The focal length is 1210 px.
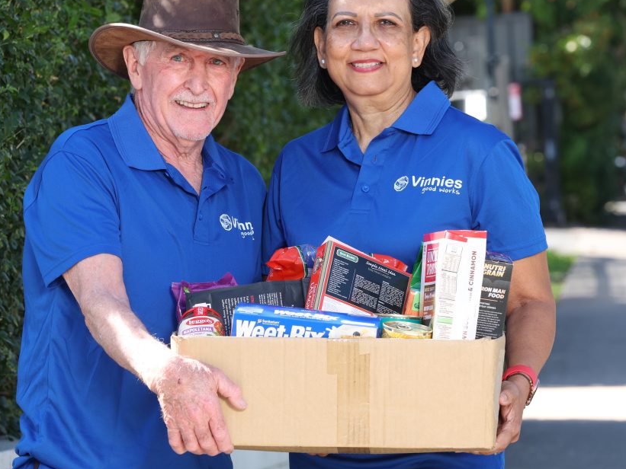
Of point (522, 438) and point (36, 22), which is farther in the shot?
point (522, 438)

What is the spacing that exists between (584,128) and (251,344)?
26.8 m

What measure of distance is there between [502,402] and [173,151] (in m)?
1.06

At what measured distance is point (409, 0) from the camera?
337 centimetres

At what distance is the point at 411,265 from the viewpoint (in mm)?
3109

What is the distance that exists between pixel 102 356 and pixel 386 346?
74cm

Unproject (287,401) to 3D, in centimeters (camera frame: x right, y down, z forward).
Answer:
(-5, 35, 255)

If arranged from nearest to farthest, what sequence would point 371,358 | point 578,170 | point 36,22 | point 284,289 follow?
1. point 371,358
2. point 284,289
3. point 36,22
4. point 578,170

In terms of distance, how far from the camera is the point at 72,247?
2748mm

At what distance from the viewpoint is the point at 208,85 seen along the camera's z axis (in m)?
3.16

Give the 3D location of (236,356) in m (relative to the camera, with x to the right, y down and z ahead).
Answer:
(-0.16, 0.25, 2.54)

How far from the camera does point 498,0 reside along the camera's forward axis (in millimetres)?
25218

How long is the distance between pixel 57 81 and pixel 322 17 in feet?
4.73

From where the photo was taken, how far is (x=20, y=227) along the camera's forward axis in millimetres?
4255

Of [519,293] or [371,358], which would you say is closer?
[371,358]

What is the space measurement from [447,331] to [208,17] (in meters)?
1.09

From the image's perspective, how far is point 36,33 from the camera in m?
4.21

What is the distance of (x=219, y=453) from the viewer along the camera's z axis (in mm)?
2567

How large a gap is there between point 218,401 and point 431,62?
145 centimetres

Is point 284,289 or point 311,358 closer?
point 311,358

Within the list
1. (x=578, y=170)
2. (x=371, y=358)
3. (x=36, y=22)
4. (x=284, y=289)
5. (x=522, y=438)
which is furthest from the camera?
(x=578, y=170)

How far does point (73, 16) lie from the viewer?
4585mm

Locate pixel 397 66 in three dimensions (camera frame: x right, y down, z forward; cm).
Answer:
(23, -46, 334)
